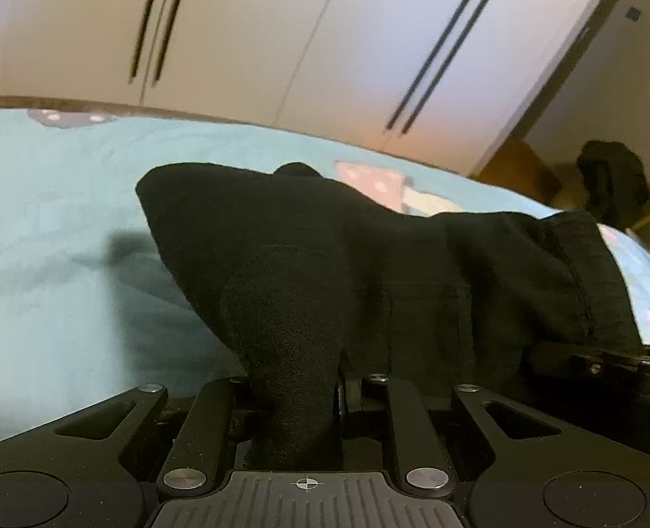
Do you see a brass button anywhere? nope
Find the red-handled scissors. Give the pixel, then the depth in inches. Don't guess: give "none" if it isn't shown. none
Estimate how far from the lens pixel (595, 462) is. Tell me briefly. Estimated at 2.3 inches.
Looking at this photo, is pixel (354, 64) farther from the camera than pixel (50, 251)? yep
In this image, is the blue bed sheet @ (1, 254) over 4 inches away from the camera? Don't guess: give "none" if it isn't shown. yep
